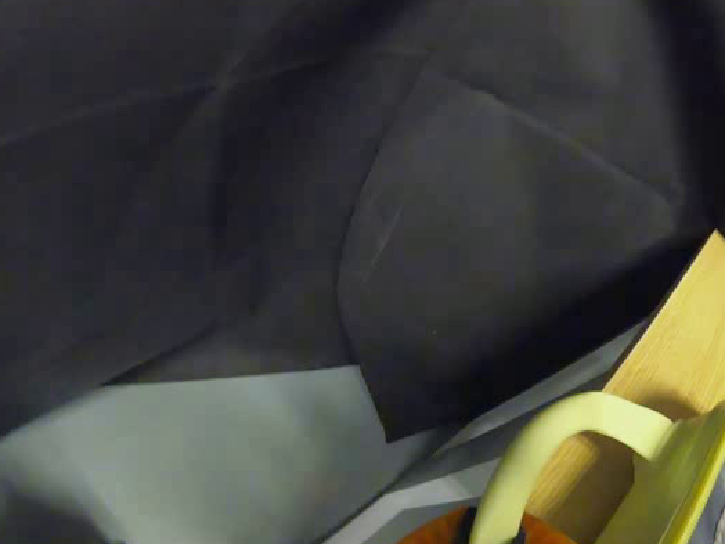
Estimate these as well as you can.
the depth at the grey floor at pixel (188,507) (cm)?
66.1 cm

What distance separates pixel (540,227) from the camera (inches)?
22.6 in

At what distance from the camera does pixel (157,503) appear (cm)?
64.7 cm

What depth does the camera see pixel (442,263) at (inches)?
26.2 in

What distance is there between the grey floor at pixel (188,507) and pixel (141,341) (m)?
0.349 m

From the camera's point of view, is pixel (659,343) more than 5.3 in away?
Yes

